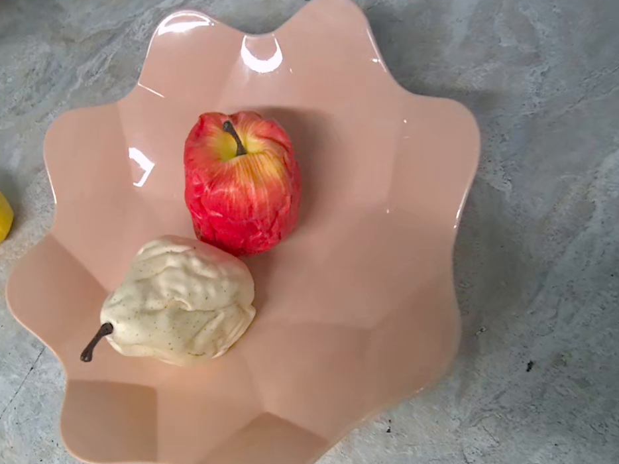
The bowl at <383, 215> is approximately 24cm in width.
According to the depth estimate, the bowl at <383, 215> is 24cm from the camera.
